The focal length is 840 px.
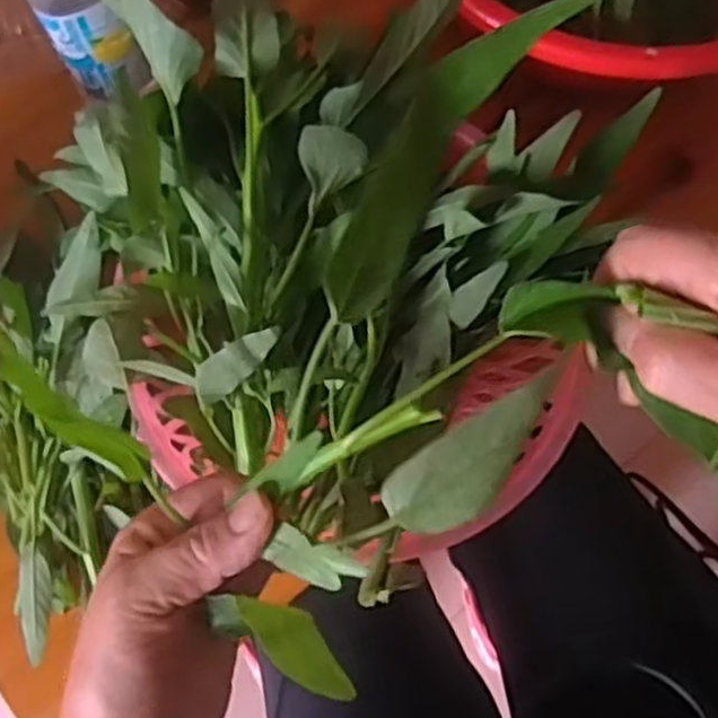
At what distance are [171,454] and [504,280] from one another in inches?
7.73

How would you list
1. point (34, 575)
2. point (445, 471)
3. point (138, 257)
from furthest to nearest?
point (34, 575) → point (138, 257) → point (445, 471)

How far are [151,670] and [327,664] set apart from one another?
0.065 metres

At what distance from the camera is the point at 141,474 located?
30.0 cm

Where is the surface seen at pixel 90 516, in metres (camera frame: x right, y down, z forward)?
(-0.156, 0.091, 0.476)

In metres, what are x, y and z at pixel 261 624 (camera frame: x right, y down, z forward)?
(-0.037, 0.098, 0.311)

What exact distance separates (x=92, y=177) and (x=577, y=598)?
0.387 m

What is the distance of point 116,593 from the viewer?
0.302 m

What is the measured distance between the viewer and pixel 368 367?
43.6 centimetres

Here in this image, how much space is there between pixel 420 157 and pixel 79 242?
0.797 feet

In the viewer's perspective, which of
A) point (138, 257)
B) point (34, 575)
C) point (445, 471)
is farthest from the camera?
point (34, 575)

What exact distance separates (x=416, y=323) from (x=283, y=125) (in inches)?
5.24

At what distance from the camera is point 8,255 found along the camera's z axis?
49.6cm

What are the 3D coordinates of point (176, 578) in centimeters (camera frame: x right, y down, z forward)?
(-6.7, 8.0, 30.2)

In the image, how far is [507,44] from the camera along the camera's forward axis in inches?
11.04

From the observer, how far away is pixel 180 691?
31.4 centimetres

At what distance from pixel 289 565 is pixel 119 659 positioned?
0.072 metres

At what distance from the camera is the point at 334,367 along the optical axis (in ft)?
1.426

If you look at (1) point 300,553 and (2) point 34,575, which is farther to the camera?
(2) point 34,575

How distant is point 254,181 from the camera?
441 millimetres

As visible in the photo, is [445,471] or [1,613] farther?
[1,613]

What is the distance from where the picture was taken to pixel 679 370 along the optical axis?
26.4 cm
